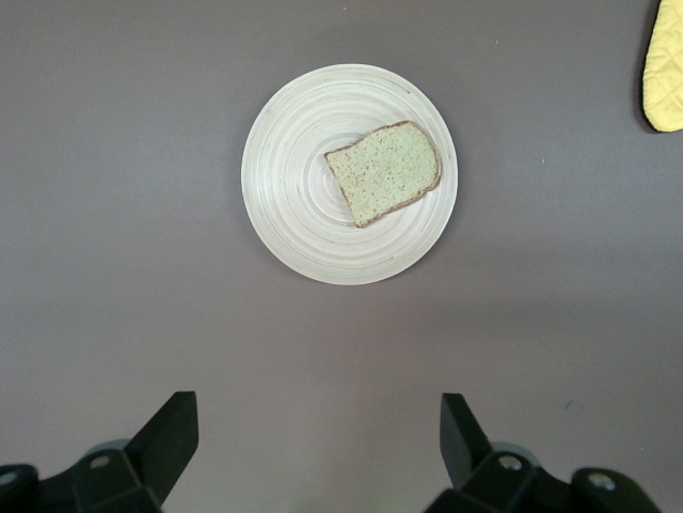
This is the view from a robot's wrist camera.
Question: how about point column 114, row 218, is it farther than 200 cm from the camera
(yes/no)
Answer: No

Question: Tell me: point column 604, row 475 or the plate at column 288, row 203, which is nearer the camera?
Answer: Point column 604, row 475

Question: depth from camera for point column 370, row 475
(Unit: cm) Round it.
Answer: 67 cm

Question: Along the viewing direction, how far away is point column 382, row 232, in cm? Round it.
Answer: 60 cm

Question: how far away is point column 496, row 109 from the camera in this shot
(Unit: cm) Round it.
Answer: 59 cm

